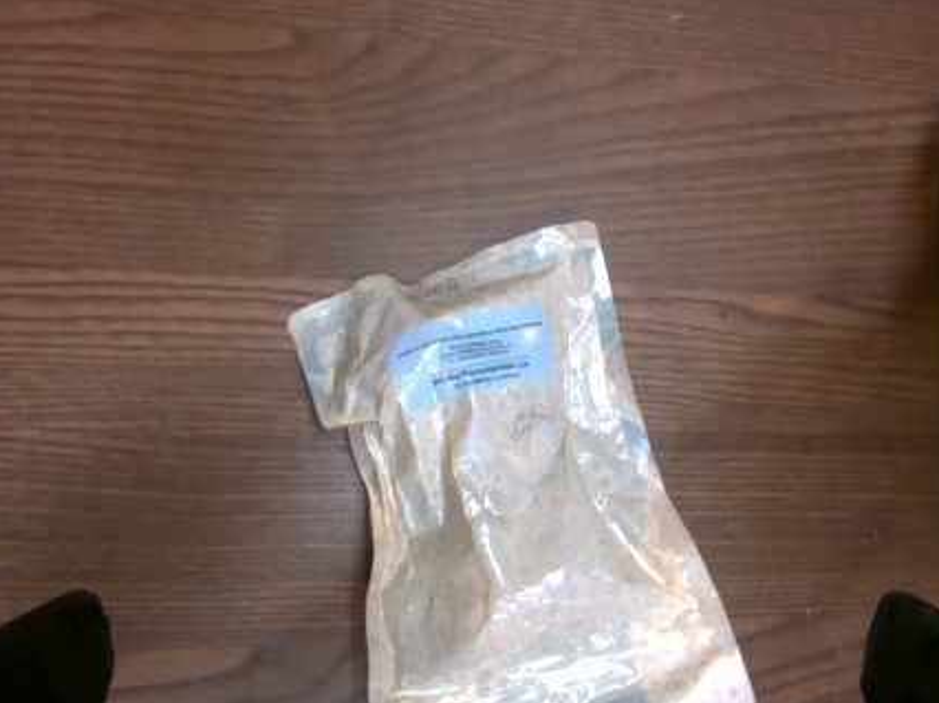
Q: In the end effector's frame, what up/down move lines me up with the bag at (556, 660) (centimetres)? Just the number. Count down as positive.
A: 16.4
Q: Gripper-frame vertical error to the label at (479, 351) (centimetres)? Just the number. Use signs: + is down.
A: 5.2
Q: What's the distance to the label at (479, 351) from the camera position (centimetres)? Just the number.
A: 30.7
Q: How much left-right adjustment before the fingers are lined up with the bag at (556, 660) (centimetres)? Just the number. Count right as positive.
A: 3.4
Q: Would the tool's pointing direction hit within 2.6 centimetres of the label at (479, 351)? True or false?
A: False
